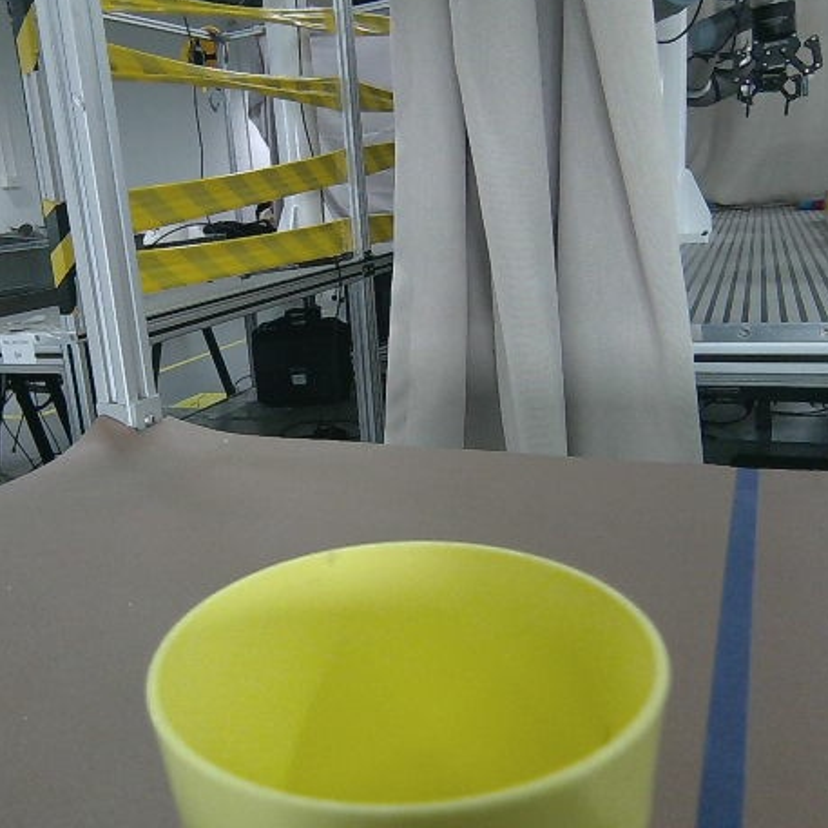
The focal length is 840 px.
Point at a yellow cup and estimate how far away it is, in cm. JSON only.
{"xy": [428, 683], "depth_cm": 16.7}
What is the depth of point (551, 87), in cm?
92.0
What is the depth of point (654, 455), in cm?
94.3
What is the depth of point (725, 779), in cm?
21.6
